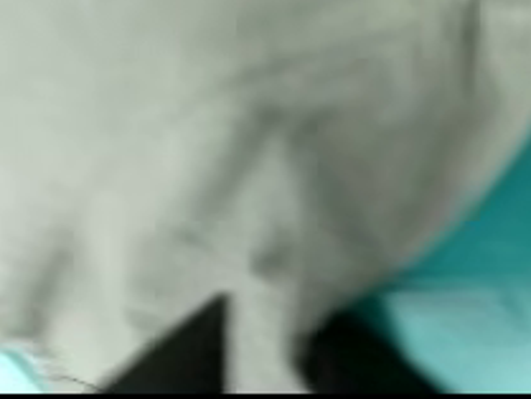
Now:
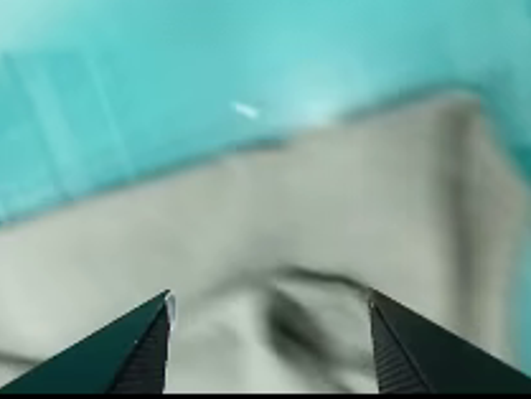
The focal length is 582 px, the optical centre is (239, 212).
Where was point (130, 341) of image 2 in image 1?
on the gripper
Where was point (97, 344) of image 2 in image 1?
on the gripper
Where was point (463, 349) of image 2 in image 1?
on the gripper
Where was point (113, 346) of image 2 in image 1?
on the gripper
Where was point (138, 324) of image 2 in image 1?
on the gripper
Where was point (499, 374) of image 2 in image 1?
on the gripper
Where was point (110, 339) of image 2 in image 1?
on the gripper
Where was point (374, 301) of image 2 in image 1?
on the gripper
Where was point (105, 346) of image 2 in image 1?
on the gripper
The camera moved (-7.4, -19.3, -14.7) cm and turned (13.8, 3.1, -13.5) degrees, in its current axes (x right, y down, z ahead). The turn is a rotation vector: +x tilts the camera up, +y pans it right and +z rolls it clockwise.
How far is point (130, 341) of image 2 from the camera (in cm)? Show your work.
Match in image 1: it moves with the camera, so can't triangulate
Depth by eye ~ 15.4 cm
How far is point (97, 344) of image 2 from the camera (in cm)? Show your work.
Match in image 1: it moves with the camera, so can't triangulate
Depth by eye ~ 15.1 cm
